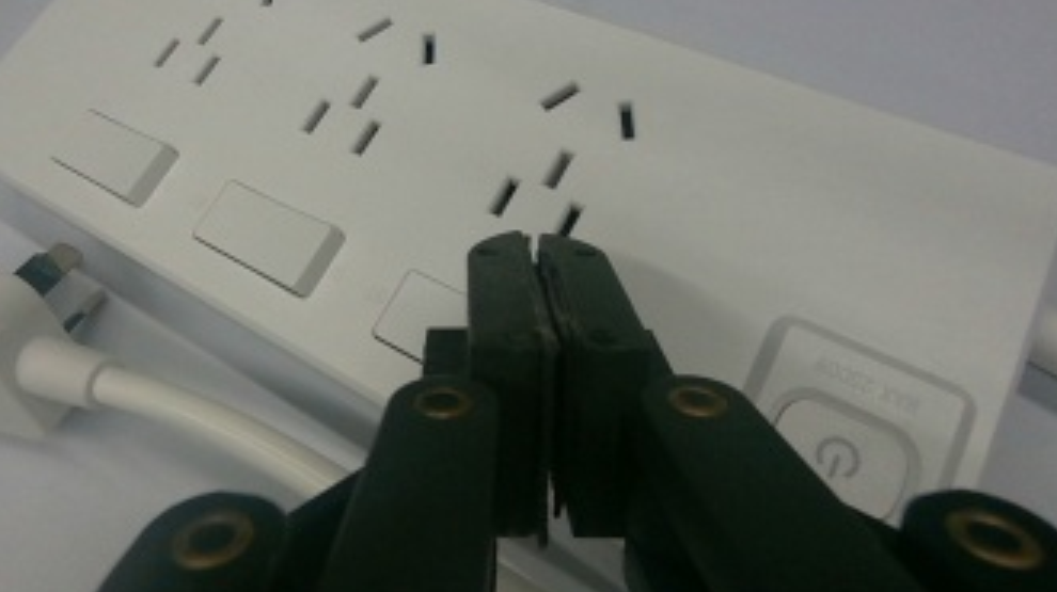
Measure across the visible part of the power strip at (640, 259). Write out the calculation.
Physical size ≈ 21.2 cm
Opposite edges: (4, 61), (1013, 375)
Apparent size = √((1013 − 4)² + (375 − 61)²) = 1057 px
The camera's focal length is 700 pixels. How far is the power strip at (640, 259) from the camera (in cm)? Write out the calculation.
Depth = focal length × physical size / apparent size = 700 × 21.2 / 1057 = 14.0 cm
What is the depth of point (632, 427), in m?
0.07
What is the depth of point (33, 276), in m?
0.14
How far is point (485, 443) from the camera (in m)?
0.07
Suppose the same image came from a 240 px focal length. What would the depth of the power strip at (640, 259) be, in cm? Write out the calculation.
Depth = focal length × physical size / apparent size = 240 × 21.2 / 1057 = 4.8 cm
